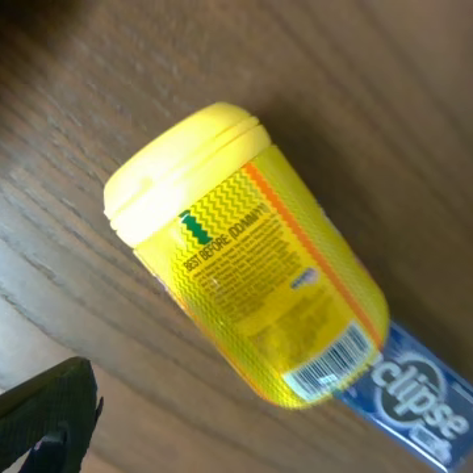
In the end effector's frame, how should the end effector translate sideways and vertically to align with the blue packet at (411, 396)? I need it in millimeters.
You'd move 47 millimeters to the right and 61 millimeters down.
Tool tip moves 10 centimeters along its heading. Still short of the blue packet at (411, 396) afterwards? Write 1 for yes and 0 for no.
0
